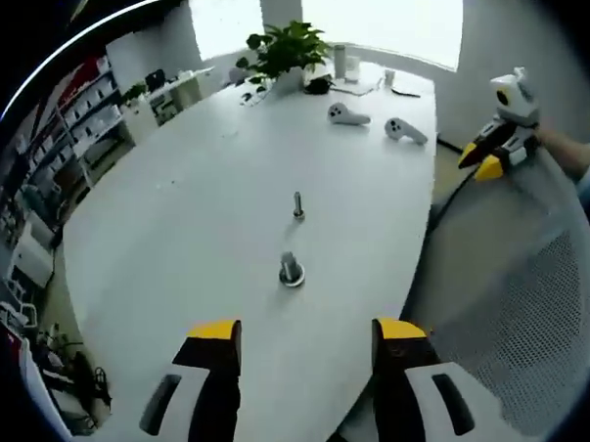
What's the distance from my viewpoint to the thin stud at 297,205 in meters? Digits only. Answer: 0.345
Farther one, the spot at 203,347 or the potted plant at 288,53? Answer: potted plant at 288,53
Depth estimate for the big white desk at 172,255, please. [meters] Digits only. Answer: 0.352
